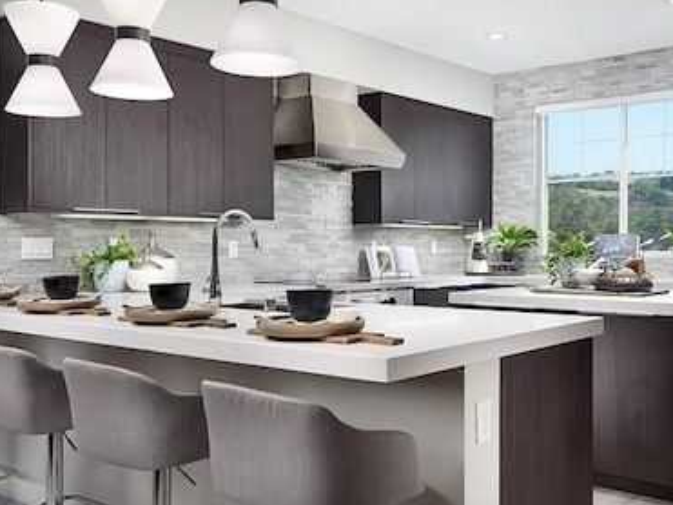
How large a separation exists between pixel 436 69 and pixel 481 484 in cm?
474

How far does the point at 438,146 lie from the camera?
20.7 ft

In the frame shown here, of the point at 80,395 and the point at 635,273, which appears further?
the point at 635,273

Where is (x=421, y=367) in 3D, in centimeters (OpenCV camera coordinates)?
(20, 27, 184)

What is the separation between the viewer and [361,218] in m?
6.03

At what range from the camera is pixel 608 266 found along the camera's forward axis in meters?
3.98

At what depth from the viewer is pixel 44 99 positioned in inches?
125

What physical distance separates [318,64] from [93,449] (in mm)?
3566

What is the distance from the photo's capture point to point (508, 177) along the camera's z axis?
6830mm

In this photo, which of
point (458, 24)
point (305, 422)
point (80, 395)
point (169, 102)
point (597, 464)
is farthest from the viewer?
point (458, 24)

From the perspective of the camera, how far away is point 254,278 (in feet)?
17.6

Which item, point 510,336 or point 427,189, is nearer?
point 510,336

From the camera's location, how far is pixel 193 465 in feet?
9.58

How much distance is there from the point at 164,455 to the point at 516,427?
0.99 metres

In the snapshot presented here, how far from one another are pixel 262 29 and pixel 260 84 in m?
2.63

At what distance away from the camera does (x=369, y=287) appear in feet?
17.2

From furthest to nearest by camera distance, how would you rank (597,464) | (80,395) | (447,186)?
(447,186), (597,464), (80,395)

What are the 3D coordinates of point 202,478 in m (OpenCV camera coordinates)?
(-0.47, 0.80, 2.90)

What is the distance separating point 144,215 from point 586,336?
9.04ft

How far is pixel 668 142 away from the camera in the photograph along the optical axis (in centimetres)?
597

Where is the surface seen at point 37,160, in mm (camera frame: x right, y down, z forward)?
(-1420, -439, 4017)

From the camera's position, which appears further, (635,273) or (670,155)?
(670,155)

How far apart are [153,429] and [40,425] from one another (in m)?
0.69
